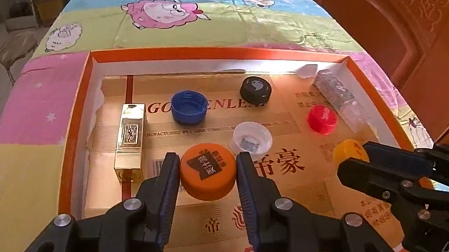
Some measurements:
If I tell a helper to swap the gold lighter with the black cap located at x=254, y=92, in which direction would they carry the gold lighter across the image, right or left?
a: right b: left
a: right
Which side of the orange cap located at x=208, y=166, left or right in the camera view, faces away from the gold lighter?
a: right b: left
a: right
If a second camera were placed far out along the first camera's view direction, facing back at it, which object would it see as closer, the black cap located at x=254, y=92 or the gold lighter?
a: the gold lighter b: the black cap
b: the black cap
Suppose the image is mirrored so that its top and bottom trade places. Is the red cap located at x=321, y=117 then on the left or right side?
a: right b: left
a: right
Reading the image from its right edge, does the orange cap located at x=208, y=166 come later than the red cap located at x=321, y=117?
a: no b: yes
b: yes
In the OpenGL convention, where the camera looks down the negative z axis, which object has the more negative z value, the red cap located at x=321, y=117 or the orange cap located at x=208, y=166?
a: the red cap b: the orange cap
a: the red cap
